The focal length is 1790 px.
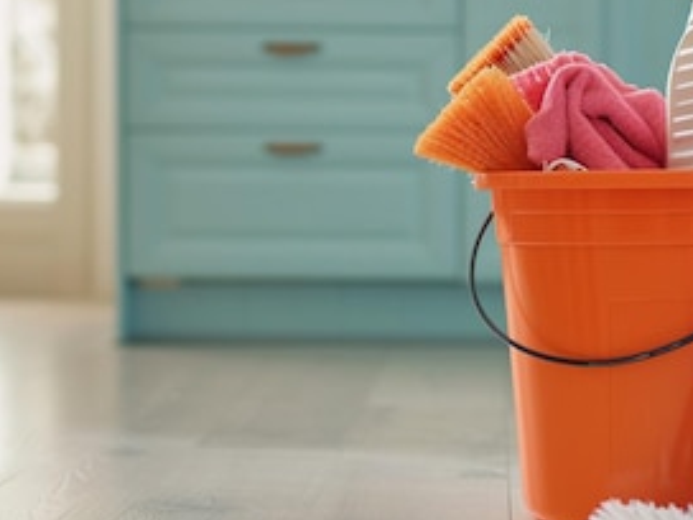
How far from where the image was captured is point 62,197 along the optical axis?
502 cm

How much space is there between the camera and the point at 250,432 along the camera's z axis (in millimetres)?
2458

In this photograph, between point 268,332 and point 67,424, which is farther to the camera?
point 268,332

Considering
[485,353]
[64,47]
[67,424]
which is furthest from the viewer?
[64,47]

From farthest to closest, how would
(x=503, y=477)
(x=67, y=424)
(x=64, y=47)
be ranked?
(x=64, y=47) → (x=67, y=424) → (x=503, y=477)

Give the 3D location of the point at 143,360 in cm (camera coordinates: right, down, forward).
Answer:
(-38, 19, 339)

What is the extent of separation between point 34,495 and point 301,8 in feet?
6.11

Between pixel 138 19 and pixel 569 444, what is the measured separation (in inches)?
86.0

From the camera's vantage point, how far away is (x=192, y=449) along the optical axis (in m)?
2.30

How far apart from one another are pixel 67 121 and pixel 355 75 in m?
1.54

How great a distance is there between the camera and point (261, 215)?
372 centimetres

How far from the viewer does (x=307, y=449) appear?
2.30 metres

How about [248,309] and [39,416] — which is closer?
[39,416]

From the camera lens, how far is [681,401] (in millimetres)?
1670

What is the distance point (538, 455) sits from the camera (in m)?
1.75

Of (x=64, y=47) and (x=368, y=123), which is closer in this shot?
(x=368, y=123)

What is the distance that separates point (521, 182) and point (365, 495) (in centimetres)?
46

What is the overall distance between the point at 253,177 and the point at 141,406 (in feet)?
3.49

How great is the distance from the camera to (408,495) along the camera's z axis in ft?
6.45

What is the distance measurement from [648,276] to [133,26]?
87.1 inches

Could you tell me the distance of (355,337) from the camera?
3.79 metres

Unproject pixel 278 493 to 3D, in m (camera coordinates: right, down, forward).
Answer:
(-0.07, 0.26, 1.99)

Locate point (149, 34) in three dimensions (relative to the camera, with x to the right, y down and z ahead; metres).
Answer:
(-0.40, -0.46, 3.69)
